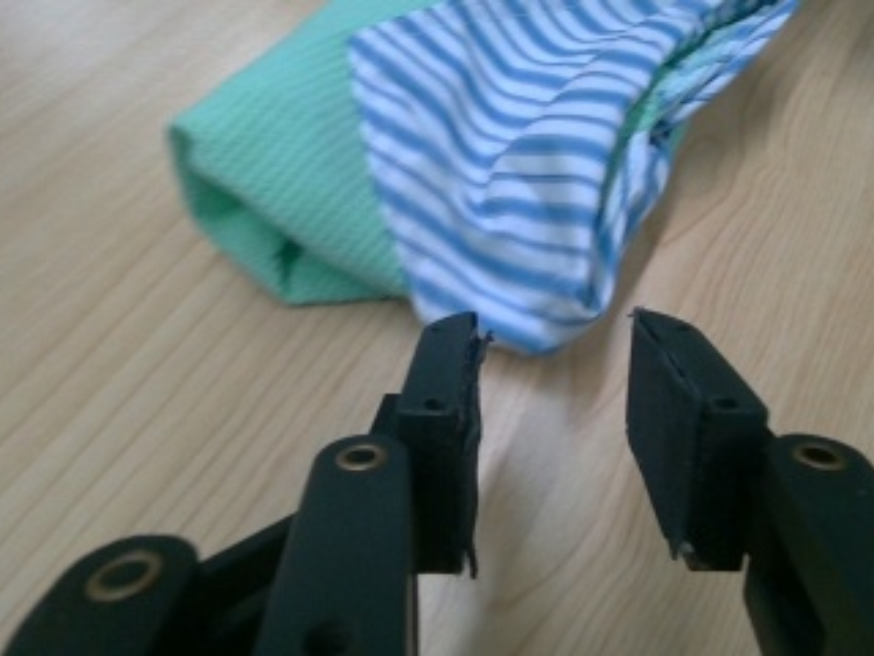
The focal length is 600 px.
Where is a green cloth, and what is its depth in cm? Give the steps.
Pixel: (266, 143)
Edges: (169, 135), (365, 152)
Span in the image = sqrt((365 - 169)^2 + (152 - 135)^2) = 197 px
Physical span: about 4.7 cm
Depth = focal length * physical span / span in the image = 600 * 4.7 / 197 = 14.3 cm
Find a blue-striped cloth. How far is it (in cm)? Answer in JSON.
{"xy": [528, 99], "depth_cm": 16.4}
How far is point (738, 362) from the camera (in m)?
0.14
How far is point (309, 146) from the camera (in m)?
0.14
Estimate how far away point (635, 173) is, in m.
0.14
